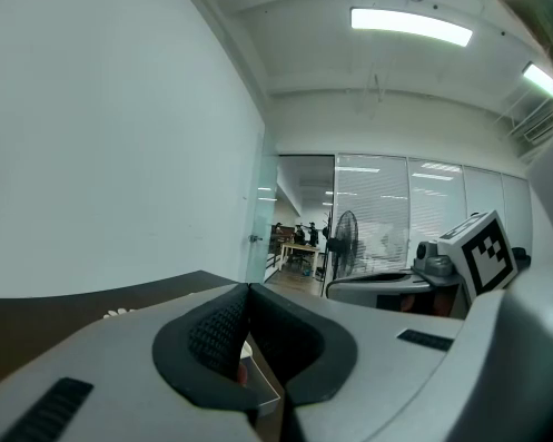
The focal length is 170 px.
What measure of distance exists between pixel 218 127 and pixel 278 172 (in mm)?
2198

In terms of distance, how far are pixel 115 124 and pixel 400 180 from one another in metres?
3.524

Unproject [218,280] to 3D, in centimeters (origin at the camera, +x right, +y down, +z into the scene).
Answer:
(-37.6, 40.2, 105.6)

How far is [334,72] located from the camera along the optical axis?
233.1 centimetres

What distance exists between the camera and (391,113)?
8.383ft

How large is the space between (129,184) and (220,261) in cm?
106.7

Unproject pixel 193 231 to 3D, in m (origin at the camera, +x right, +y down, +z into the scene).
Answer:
(-0.570, 0.077, 1.065)

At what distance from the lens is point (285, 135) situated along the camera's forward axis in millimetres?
2986

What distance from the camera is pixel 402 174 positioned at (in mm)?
2556

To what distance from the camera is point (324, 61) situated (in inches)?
82.41

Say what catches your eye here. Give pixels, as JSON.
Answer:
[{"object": "ceiling strip lamp", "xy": [410, 25]}]

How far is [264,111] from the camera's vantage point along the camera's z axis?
2843 millimetres

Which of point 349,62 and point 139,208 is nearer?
point 139,208

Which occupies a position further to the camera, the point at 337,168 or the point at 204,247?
the point at 337,168

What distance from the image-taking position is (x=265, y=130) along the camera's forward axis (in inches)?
88.34

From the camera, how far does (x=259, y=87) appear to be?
2.354 metres

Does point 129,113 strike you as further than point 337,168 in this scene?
No

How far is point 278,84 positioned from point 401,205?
3.068 metres
